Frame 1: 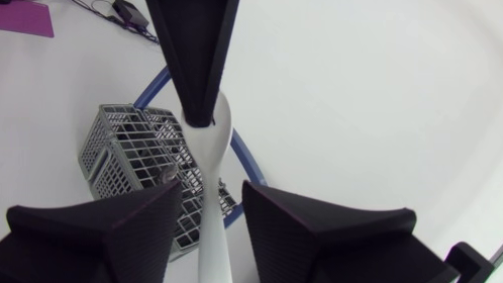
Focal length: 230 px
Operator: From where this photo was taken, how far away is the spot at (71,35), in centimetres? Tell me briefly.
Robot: 46.9 centimeters, roughly.
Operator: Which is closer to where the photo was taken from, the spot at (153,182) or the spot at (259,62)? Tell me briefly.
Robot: the spot at (153,182)
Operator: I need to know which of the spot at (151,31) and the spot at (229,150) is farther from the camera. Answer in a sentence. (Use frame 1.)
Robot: The spot at (151,31) is farther.
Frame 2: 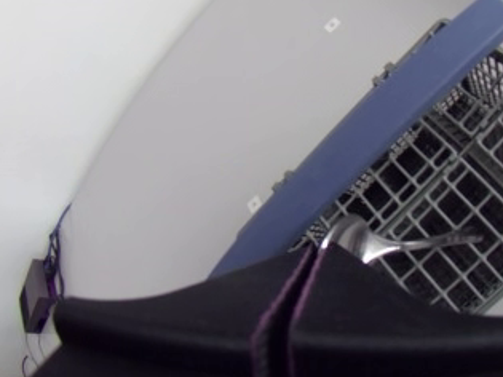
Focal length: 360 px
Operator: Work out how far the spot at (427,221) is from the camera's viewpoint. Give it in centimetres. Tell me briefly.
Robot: Roughly 18.5 centimeters.
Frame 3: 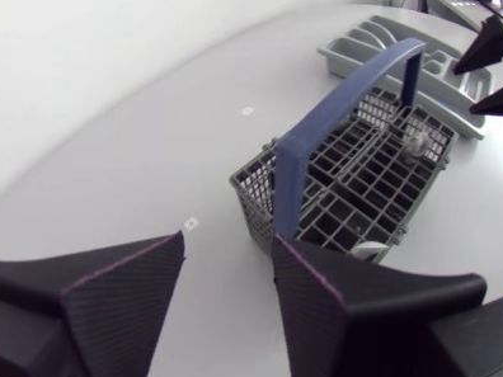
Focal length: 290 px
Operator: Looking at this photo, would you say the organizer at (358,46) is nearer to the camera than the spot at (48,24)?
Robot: no
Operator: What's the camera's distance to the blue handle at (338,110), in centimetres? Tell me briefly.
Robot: Close to 16.4 centimeters.
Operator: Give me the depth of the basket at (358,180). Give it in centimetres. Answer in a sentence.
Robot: That's 24.3 centimeters.
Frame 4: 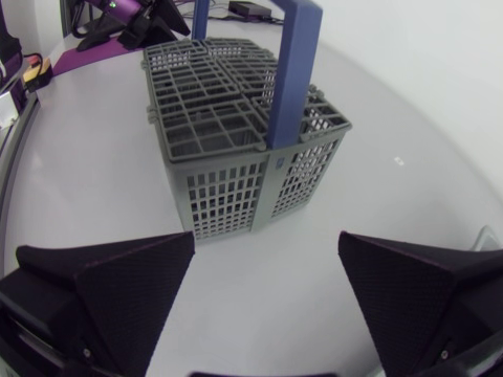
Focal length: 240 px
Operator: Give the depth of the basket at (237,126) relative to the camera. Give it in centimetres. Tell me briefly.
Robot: Somewhere near 16.3 centimeters.
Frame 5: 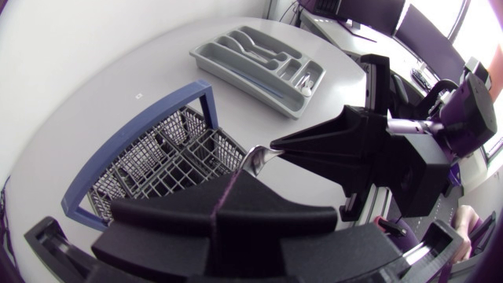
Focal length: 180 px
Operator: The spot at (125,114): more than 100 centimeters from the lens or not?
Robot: no
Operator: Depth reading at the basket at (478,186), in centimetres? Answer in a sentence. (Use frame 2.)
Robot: I'd say 16.5 centimeters.
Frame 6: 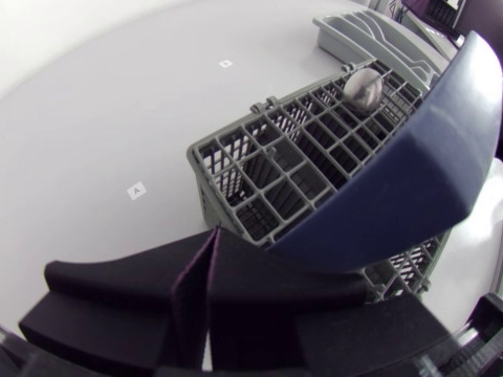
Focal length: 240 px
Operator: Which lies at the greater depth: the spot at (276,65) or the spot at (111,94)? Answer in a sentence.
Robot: The spot at (276,65) is more distant.
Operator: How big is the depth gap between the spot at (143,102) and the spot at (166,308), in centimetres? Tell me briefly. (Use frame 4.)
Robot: Estimated 28.1 centimeters.
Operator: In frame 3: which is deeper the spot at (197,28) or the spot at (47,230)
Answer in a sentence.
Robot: The spot at (197,28) is the more distant one.
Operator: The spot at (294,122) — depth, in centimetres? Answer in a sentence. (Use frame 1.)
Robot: It's 77.4 centimeters away.
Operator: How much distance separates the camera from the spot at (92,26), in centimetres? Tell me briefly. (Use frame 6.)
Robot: Roughly 32.1 centimeters from the viewpoint.
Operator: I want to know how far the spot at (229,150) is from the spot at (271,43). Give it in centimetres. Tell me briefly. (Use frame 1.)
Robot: About 40.7 centimeters, straight-line.
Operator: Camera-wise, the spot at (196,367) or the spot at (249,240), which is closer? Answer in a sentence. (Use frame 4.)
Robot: The spot at (196,367) is closer to the camera.
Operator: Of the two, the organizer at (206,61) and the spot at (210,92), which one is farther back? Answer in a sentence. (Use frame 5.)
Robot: The organizer at (206,61) sits farther back.
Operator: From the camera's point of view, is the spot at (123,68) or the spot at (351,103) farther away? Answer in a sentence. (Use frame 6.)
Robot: That's the spot at (123,68).
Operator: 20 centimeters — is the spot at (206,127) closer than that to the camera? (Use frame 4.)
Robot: yes
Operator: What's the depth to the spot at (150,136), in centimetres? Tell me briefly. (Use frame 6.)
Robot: 25.7 centimeters from the camera.
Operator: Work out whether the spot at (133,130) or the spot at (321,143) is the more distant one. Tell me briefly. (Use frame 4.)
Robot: Probably the spot at (133,130).
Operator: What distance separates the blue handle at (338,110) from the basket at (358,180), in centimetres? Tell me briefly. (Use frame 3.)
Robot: 9.9 centimeters or so.
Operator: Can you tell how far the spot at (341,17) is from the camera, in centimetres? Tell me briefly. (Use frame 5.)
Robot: Approximately 105.5 centimeters.
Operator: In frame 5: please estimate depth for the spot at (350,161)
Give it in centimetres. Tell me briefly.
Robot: Maybe 12.6 centimeters.
